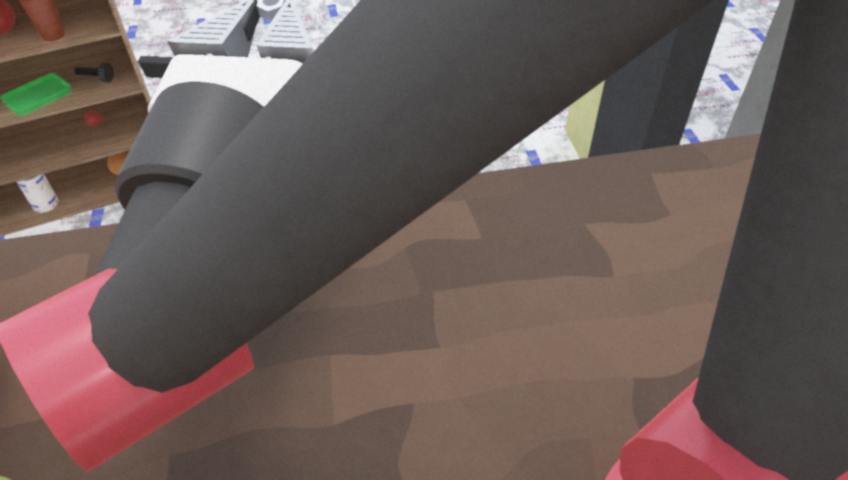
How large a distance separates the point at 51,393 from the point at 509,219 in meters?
0.327

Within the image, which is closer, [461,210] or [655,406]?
[655,406]

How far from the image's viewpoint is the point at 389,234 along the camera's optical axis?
196 mm

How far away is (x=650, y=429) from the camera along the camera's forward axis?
247 millimetres

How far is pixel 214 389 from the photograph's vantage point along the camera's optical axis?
289mm

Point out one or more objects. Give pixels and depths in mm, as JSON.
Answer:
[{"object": "nut", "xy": [269, 8], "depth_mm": 405}]

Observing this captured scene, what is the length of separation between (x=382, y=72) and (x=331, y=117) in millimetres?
19

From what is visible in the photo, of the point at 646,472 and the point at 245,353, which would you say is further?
the point at 245,353

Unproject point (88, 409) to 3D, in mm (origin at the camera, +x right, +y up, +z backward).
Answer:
(-125, -63, -251)

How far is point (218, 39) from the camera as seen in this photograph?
0.376m

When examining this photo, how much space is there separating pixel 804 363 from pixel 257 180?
15.8 cm

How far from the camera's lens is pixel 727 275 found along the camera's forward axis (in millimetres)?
204

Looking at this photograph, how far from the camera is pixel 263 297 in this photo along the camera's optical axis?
21.1 cm

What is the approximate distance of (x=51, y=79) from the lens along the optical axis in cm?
171.1

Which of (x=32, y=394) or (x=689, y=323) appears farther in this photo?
(x=689, y=323)

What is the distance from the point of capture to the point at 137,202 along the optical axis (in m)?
0.304

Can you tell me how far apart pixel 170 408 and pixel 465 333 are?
0.660 ft

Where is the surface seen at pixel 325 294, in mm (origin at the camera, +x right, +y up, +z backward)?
(-66, -36, -451)
